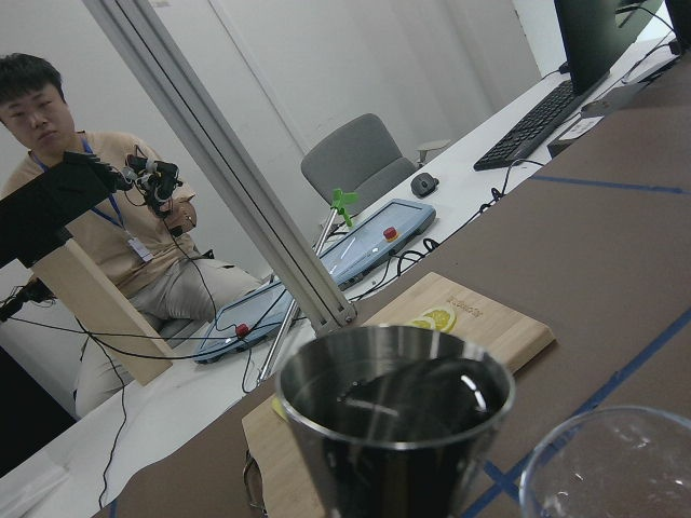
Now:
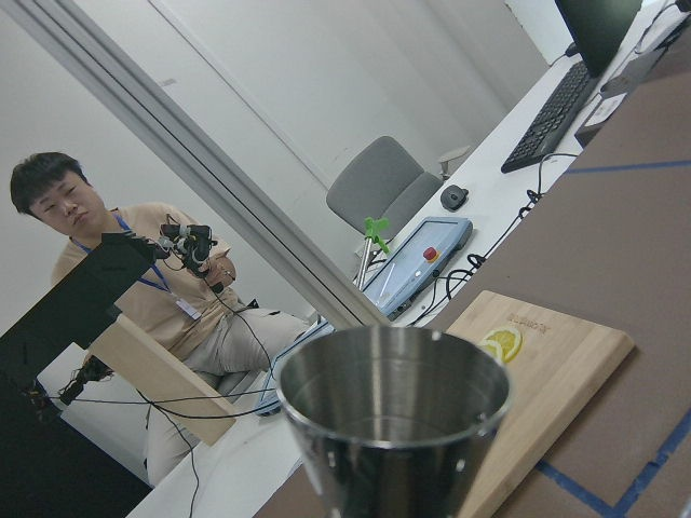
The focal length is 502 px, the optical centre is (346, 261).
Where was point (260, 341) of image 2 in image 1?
[210, 292]
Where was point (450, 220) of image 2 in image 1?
[416, 205]
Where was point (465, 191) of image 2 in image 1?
[436, 181]
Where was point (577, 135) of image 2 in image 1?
[549, 146]
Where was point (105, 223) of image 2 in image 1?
[70, 146]
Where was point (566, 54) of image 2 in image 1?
[559, 70]
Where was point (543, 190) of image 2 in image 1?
[506, 191]
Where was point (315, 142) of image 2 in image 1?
[301, 107]
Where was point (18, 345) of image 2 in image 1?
out of view
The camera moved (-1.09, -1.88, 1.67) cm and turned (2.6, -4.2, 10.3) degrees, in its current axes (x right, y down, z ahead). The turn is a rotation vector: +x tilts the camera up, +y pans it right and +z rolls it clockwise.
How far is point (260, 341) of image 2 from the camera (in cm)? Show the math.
Match in image 1: (210, 292)
Lens distortion: small
With the camera's turn undone = (210, 292) rotated by (-2.6, 4.2, -10.3) degrees = (258, 334)
Parallax in y = 334 - 341 = -7 px, too small to triangulate
Depth by eye ≈ 151.8 cm
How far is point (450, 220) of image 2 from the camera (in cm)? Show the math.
Match in image 1: (416, 205)
Lens distortion: small
With the camera's turn undone = (416, 205) rotated by (-2.6, 4.2, -10.3) degrees = (444, 212)
Parallax in y = 212 - 220 = -8 px, too small to triangulate
Depth by eye ≈ 118.3 cm
